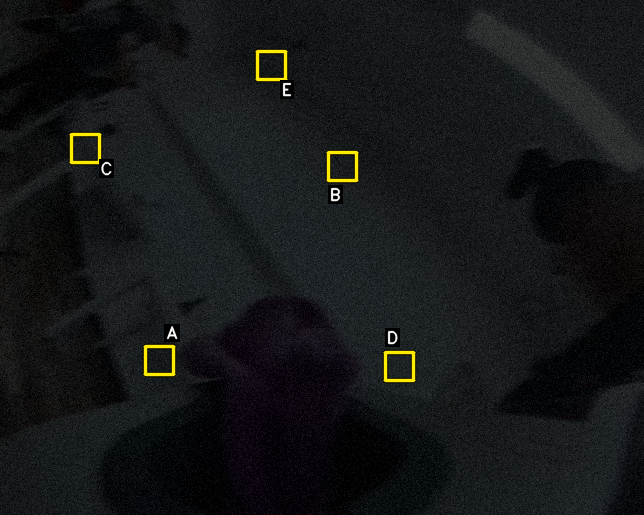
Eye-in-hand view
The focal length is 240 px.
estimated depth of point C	77 centimeters
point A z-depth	124 centimeters
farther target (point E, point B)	Point E
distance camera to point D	148 centimeters
